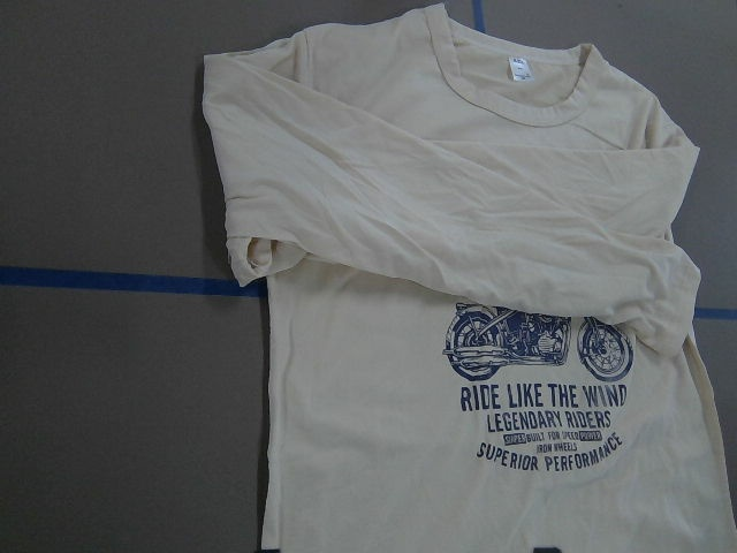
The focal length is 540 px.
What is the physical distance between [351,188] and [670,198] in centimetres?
30.7

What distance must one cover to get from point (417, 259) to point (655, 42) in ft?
1.366

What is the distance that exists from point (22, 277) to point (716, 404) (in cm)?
54.5

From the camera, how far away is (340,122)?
0.383 metres

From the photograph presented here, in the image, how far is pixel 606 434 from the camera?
0.413m

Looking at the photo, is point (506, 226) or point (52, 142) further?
point (506, 226)

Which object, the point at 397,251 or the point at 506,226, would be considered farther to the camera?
the point at 506,226

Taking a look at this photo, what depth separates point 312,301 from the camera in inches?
13.55

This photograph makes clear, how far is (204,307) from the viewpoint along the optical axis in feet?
1.042

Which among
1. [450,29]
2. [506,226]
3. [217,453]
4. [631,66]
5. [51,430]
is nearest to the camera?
[51,430]

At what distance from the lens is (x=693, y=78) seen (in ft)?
1.902

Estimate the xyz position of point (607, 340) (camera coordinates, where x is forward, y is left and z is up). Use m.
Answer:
(0.441, -0.196, -0.050)

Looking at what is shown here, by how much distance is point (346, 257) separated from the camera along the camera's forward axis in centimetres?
34.5

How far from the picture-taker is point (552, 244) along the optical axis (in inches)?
16.85

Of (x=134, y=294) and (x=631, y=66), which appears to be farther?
(x=631, y=66)

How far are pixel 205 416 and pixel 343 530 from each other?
10.7 cm

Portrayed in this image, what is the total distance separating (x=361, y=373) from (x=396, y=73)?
0.233m

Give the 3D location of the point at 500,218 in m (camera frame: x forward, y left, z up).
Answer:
(0.418, -0.102, 0.048)

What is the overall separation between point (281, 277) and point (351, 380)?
8.0 cm

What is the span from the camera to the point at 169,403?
0.298 m

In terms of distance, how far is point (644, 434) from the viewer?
42.9cm

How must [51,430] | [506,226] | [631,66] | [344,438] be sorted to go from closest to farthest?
[51,430] → [344,438] → [506,226] → [631,66]

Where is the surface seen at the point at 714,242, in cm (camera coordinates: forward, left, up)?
(53.1, -34.3, 3.7)
